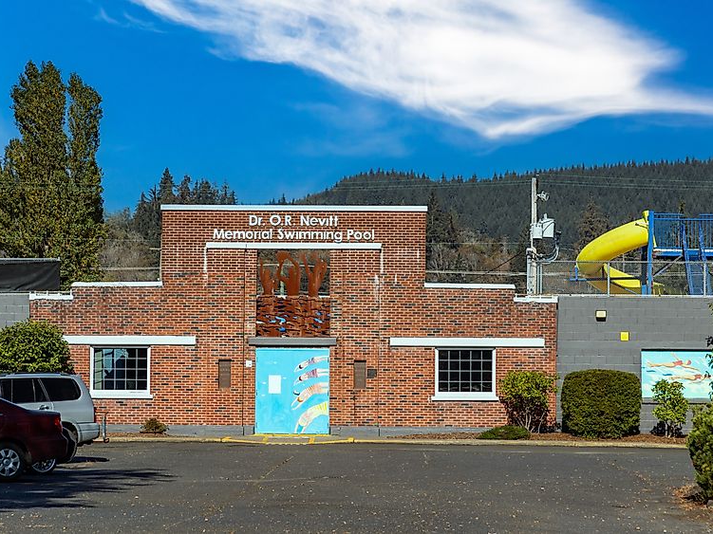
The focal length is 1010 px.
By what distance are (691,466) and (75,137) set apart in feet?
109

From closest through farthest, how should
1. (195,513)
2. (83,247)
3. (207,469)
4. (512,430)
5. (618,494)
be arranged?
(195,513) → (618,494) → (207,469) → (512,430) → (83,247)

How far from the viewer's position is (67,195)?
44.4 metres

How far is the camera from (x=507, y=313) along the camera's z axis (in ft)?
89.1

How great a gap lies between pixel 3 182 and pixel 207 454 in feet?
84.1

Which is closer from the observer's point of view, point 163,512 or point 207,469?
point 163,512

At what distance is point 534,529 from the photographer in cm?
1213

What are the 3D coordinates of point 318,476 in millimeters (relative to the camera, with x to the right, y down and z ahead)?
(-666, 3681, 17735)

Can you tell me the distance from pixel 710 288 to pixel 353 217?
1063 centimetres

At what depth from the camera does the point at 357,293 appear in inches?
1065

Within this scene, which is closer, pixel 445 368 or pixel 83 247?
pixel 445 368

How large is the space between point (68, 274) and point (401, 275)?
21882mm

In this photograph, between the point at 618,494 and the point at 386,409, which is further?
the point at 386,409

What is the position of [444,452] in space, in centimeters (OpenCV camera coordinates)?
(201, 423, 2297)

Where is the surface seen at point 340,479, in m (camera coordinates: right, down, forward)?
(-0.28, 3.63, 17.23)

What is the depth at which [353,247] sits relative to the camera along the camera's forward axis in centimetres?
2698

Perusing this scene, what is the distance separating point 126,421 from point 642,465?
43.9ft

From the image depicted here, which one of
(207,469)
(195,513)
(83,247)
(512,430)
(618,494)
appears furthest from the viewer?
(83,247)

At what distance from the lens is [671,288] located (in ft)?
98.2

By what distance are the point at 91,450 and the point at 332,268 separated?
7876mm

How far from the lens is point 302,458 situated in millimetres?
21360

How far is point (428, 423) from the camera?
26826mm

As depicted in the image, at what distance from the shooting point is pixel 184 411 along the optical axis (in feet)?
88.2
